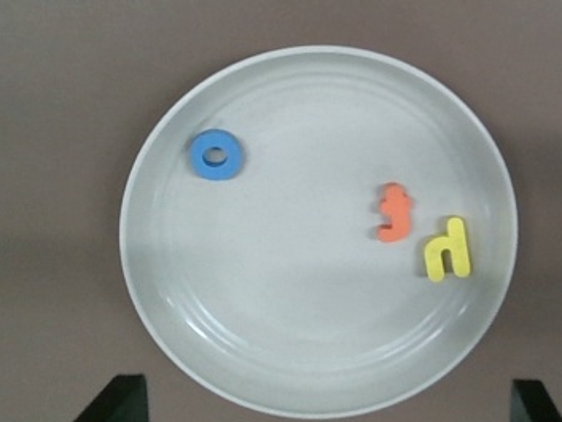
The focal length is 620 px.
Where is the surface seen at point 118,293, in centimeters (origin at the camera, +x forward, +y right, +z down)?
(35.5, -8.6, 4.4)

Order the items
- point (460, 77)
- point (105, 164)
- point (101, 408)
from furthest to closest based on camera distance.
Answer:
point (105, 164)
point (460, 77)
point (101, 408)

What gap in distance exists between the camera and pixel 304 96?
0.305 meters

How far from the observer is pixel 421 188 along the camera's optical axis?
31.9 cm

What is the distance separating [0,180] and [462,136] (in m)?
0.237

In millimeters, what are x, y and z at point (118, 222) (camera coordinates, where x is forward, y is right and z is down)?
(342, -84, 5)

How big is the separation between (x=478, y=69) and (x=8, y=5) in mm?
233

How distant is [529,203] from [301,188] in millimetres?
124

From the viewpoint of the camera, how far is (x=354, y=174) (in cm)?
31.9

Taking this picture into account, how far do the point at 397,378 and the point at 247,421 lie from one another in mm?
93

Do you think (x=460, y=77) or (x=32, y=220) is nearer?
(x=460, y=77)

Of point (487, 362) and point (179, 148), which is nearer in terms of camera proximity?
point (179, 148)

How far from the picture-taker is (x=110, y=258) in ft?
1.144

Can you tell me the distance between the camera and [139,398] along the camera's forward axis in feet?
0.510

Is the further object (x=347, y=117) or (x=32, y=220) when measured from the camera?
(x=32, y=220)

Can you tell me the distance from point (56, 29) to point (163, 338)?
163mm

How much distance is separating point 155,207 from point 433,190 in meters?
0.142

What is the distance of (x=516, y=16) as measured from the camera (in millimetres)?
293

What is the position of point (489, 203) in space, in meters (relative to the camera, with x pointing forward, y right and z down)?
(0.309, 0.108, -0.004)

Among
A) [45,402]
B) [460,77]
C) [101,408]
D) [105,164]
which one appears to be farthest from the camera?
[45,402]

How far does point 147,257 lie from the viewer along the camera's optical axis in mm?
328

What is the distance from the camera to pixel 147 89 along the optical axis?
1.046ft

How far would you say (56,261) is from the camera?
1.152ft
